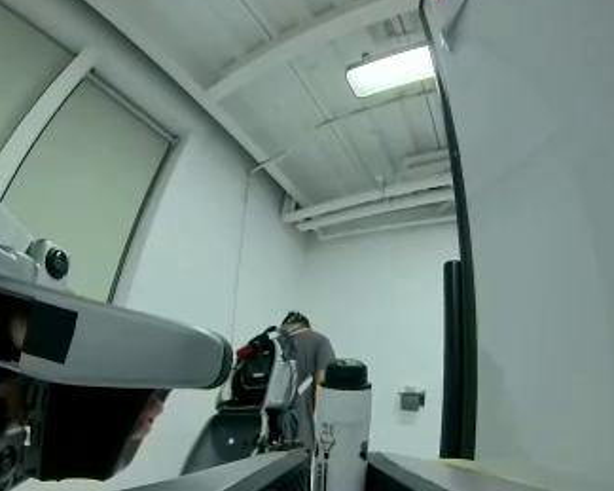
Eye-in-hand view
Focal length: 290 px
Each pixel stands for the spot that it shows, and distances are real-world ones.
Compute the norm of the vector from pixel (x=361, y=118) to pixel (x=427, y=154).
0.58 m
What distance separates the black cap at pixel (x=345, y=376) from the camera?
0.08 m
If I'm looking through this camera, how far away is pixel (x=558, y=374)?
0.09 m
